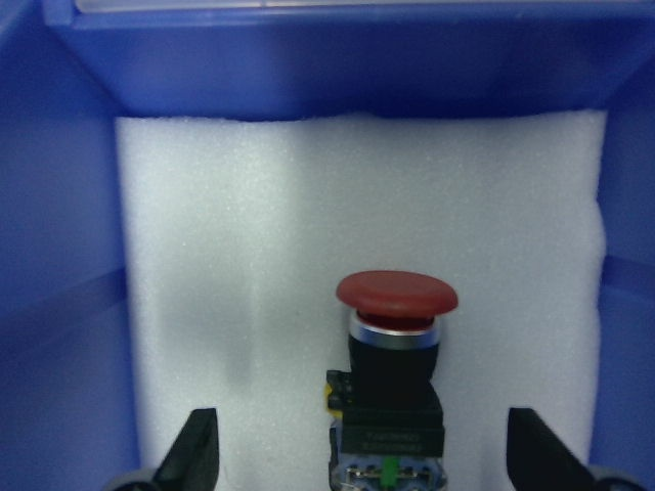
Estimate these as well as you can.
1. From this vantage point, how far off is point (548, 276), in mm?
177 mm
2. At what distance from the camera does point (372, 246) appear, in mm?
176 mm
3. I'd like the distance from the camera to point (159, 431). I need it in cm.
17.8 cm
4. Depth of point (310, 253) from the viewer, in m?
0.176 m
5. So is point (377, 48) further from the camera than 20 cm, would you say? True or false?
false
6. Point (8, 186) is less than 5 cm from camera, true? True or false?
false
